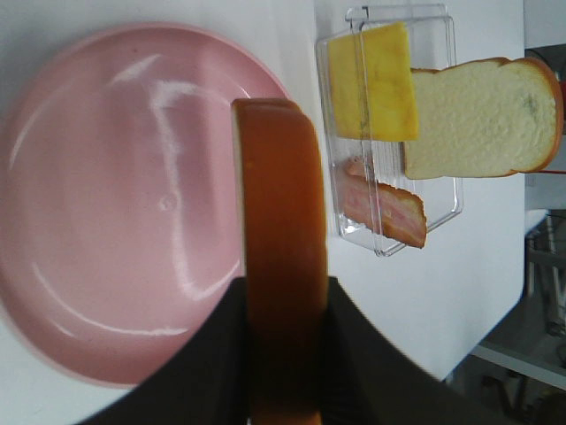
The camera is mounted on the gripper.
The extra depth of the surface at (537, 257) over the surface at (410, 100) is 234.8 cm.
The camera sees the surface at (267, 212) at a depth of 9.0 cm.
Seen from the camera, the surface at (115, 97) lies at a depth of 24.9 cm.
